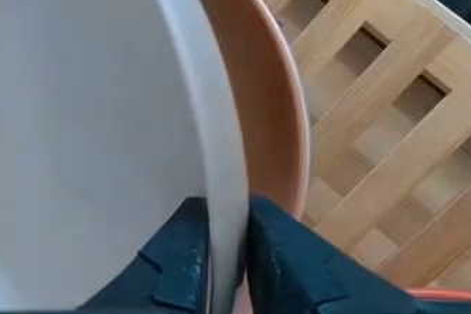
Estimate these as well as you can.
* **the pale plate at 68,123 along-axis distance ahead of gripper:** 1.9 in
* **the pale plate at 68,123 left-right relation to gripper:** Left
